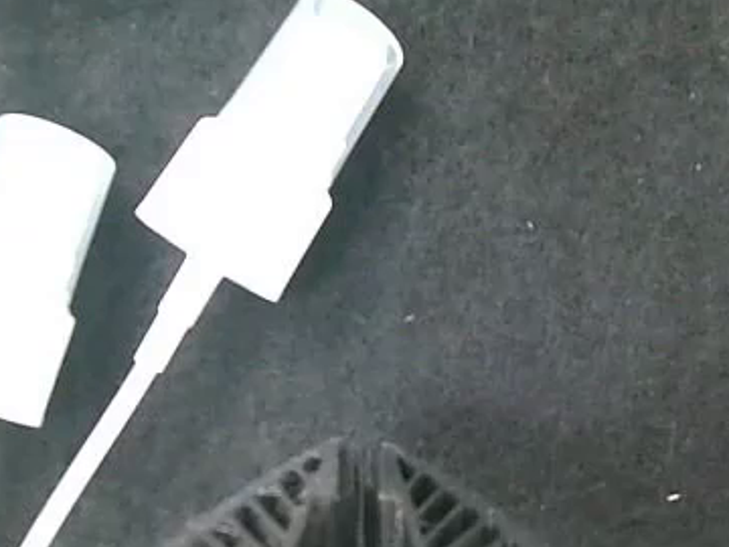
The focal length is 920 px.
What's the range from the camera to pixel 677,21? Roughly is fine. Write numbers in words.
fifteen centimetres

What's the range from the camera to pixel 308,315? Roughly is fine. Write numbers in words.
fourteen centimetres

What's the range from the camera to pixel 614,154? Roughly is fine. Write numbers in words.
fourteen centimetres

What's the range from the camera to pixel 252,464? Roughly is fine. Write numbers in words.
fourteen centimetres

